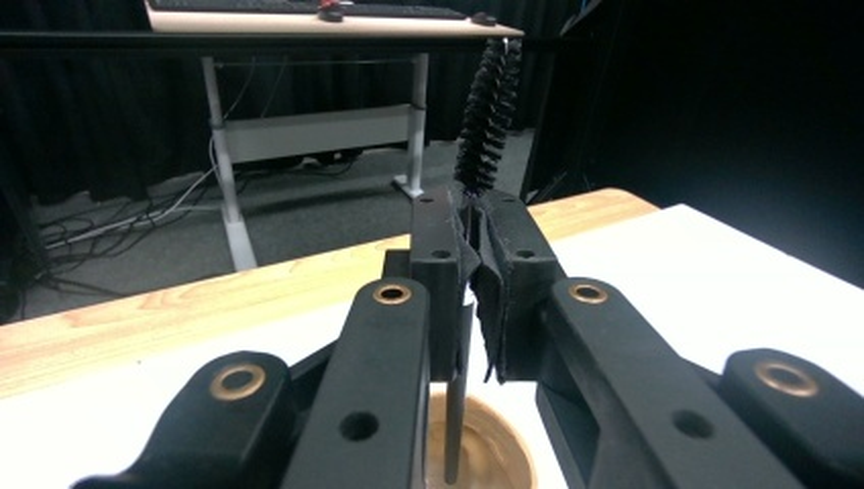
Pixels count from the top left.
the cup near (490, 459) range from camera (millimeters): 188
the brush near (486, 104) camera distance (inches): 4.3
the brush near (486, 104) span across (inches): 0.4
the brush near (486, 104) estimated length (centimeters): 3.8
